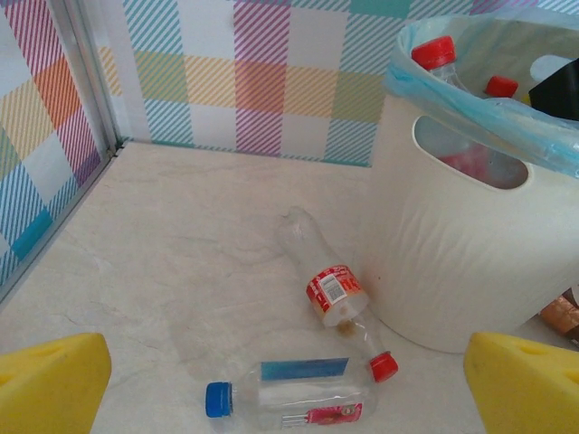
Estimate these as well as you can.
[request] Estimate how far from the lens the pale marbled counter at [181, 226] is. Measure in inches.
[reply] Approximately 21.1 in.
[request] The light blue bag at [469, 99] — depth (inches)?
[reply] It's roughly 8.9 in from the lens.
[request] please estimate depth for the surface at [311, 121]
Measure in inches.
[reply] 25.9 in or so.
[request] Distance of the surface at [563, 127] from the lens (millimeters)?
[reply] Its depth is about 205 mm.
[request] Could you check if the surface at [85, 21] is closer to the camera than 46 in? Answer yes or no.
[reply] yes
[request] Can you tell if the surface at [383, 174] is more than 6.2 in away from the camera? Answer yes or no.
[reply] yes
